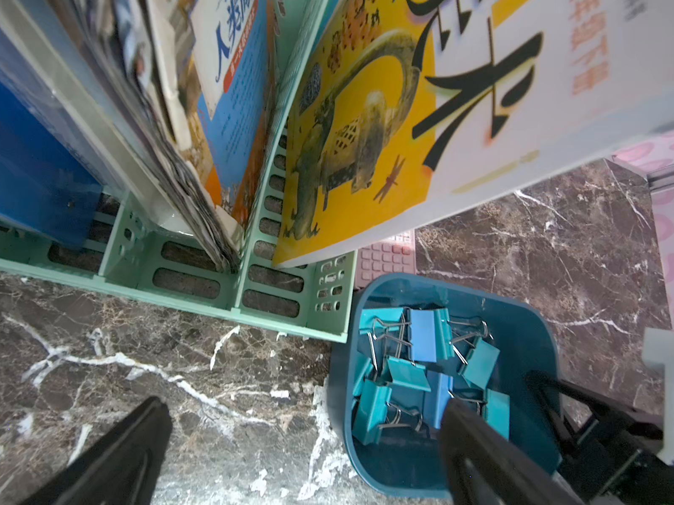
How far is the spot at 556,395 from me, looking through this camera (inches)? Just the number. 12.4
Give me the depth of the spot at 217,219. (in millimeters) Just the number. 152
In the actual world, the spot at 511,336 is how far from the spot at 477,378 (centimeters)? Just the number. 6.5
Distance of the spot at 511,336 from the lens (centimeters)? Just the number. 36.2
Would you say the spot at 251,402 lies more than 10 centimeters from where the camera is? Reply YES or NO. YES
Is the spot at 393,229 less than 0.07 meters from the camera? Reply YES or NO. NO
